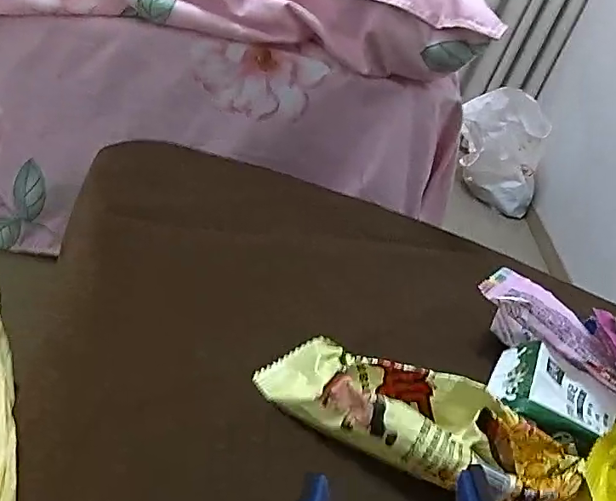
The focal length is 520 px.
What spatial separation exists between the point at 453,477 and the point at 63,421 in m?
0.15

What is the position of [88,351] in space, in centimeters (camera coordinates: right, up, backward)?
(-8.9, -3.6, -19.5)

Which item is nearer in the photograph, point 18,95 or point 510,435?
point 510,435

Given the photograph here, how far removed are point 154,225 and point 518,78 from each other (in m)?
2.18

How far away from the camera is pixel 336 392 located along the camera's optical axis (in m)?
0.20

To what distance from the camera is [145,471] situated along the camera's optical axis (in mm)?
162

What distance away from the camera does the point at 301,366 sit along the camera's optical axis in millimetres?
216

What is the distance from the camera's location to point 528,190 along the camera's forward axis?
5.844 feet

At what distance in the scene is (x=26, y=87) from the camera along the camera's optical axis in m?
0.44

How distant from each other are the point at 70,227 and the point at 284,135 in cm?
23.2

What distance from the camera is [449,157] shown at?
509 mm

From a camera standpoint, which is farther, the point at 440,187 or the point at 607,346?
the point at 440,187

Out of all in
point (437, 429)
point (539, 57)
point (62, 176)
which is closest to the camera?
point (437, 429)

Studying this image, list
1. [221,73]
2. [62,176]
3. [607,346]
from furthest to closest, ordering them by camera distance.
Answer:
[62,176] → [221,73] → [607,346]

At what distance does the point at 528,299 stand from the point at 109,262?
224 millimetres

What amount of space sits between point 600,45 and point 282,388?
1.98 m

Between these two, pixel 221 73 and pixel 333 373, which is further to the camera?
pixel 221 73

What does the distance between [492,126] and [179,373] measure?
1.75 m

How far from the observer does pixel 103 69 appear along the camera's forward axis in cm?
43.3

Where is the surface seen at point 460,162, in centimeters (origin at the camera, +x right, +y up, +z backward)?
(55.3, 34.2, -187.8)

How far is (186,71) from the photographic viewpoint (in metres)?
0.43

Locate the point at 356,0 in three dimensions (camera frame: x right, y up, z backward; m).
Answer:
(0.031, 0.202, -0.385)

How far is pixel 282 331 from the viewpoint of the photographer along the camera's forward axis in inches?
9.77
